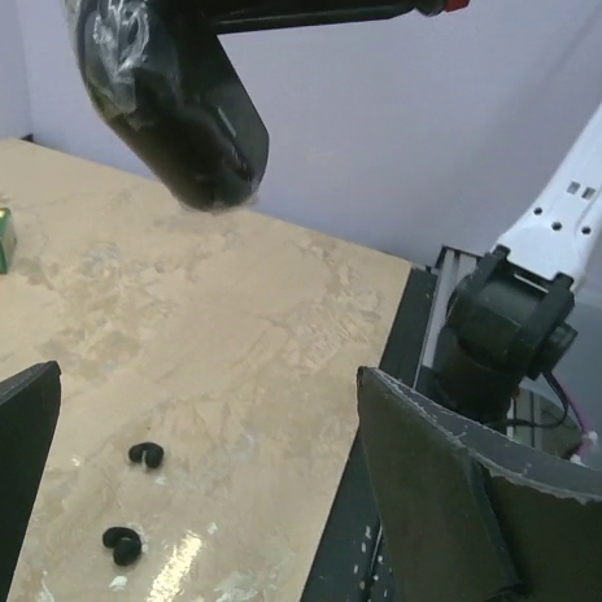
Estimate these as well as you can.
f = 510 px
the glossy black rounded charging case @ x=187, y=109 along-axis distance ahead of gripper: 19 mm
